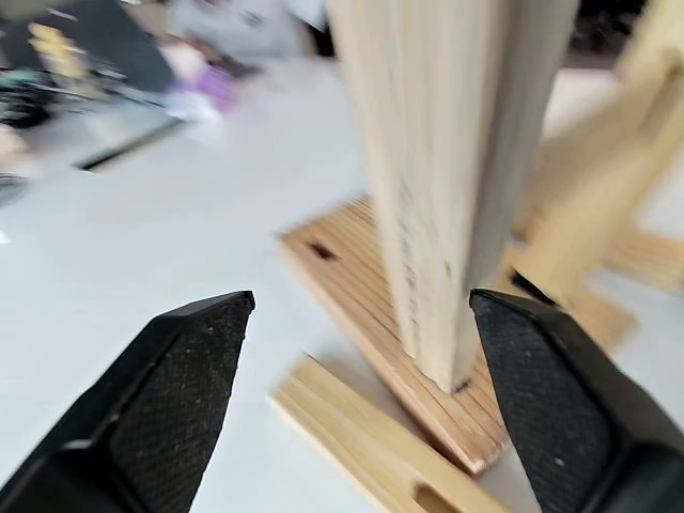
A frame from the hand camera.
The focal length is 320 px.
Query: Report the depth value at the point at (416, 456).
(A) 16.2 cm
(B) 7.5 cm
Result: A
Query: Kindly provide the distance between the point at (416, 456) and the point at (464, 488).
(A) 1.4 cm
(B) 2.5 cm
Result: B
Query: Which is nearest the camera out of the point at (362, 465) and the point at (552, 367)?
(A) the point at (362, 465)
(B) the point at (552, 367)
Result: B
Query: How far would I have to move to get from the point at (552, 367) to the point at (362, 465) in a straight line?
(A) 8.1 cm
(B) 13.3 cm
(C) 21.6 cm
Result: B
